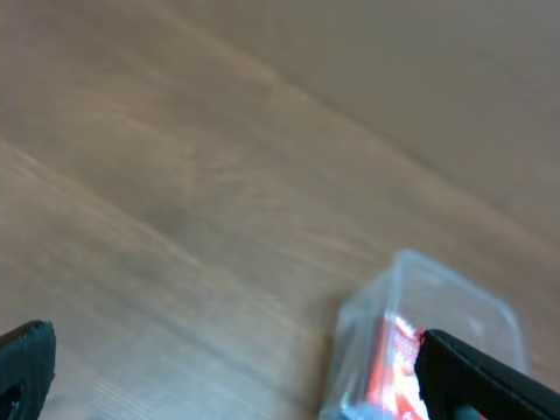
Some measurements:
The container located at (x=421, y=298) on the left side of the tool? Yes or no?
No

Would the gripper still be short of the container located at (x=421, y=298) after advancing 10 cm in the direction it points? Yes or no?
Yes

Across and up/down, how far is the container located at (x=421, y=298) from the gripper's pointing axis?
Right 18.3 cm; down 16.8 cm

